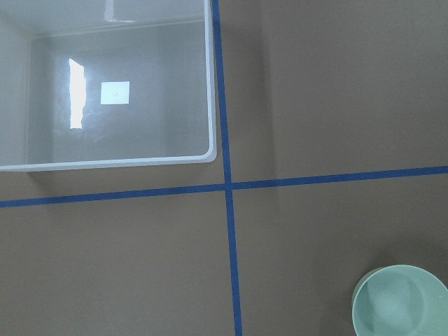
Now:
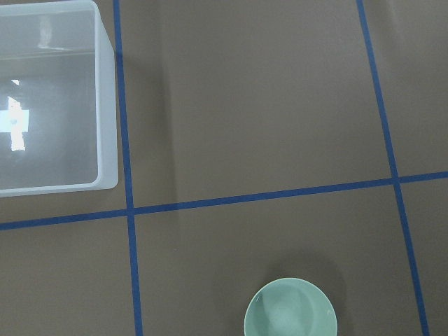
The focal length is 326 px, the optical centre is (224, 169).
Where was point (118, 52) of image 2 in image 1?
[216, 20]
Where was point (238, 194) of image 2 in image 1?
[342, 172]
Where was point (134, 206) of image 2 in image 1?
[232, 181]
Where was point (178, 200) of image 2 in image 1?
[277, 177]
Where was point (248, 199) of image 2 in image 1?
[353, 179]
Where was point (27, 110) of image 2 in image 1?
[128, 82]
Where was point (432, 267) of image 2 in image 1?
out of view
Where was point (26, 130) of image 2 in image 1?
[127, 102]
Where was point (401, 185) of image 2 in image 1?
out of view
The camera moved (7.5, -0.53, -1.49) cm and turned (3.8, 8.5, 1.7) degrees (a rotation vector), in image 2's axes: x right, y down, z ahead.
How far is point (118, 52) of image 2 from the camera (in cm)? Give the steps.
Match in image 1: (216, 20)
Lens distortion: small
With the camera's turn undone = (216, 20) rotated by (-3.8, -8.5, -1.7) degrees = (164, 44)
Parallax in x = 164 − 118 = 46 px
Pixels from centre = 164 − 224 = -60 px
Depth = (focal length × move right − pixels from centre × move ahead) / parallax = (326 × 7.5 − (-60) × (-1.49)) / 46 = (2445 − 89.4) / 46 = 2355.6 / 46 = 51.2 cm
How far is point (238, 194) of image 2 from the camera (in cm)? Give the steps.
Match in image 1: (342, 172)
Lens distortion: small
With the camera's turn undone = (342, 172) rotated by (-3.8, -8.5, -1.7) degrees = (290, 190)
Parallax in x = 290 − 238 = 52 px
Pixels from centre = 290 − 224 = 66 px
Depth = (focal length × move right − pixels from centre × move ahead) / parallax = (326 × 7.5 − 66 × (-1.49)) / 52 = (2445 − (-98.34)) / 52 = 2543.34 / 52 = 48.9 cm
